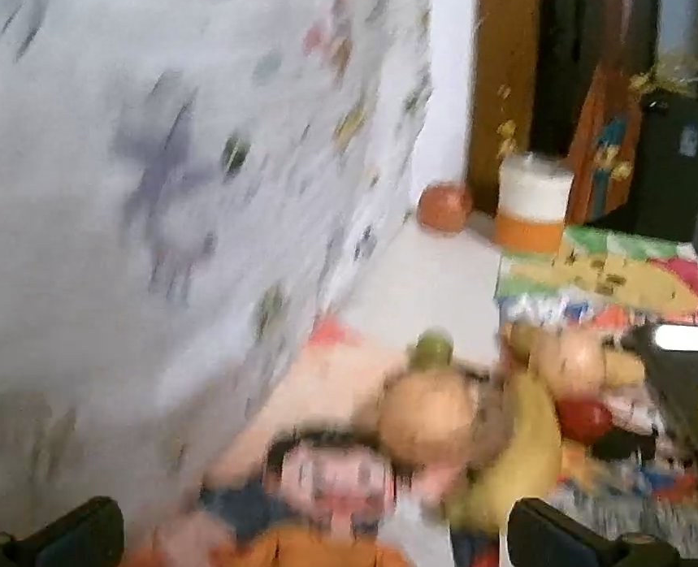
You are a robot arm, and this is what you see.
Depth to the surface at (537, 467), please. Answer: 27.0 centimeters
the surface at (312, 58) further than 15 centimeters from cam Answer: yes
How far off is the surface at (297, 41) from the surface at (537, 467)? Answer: 22.5 centimeters
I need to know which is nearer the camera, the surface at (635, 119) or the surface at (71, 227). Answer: the surface at (71, 227)
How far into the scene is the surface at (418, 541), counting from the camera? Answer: 25.4 centimeters
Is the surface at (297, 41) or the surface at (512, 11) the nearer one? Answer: the surface at (297, 41)
